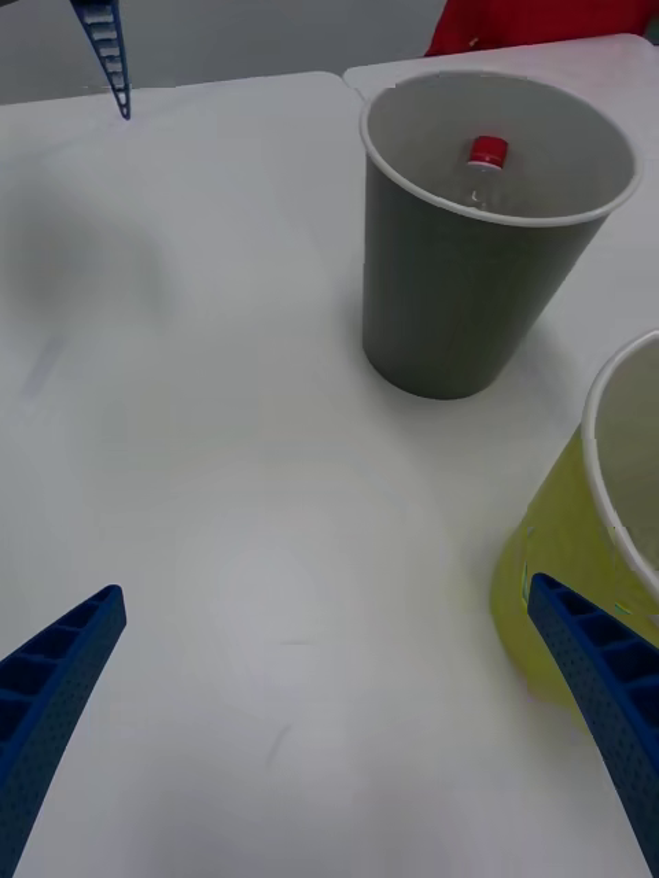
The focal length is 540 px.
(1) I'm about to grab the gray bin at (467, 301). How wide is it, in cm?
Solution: It measures about 17.6 cm.
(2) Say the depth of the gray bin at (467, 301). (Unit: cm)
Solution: 41.4 cm, roughly.
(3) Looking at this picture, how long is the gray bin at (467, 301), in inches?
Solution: 10.0 in or so.
